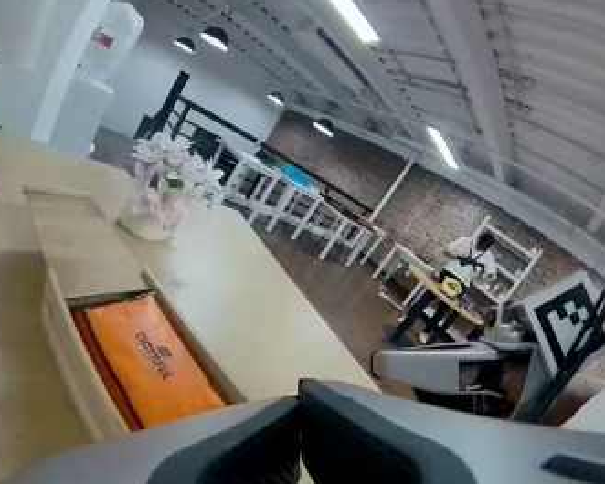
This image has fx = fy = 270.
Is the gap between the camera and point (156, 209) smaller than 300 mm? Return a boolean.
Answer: false
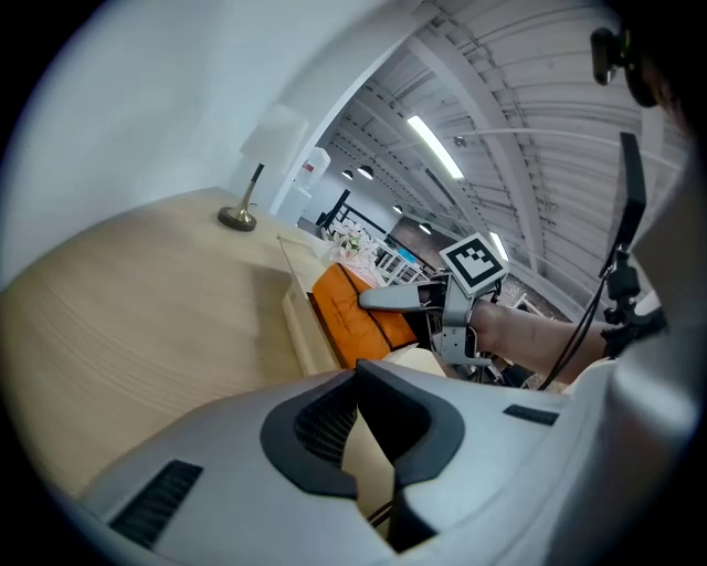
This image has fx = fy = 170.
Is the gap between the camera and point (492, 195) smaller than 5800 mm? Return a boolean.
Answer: true
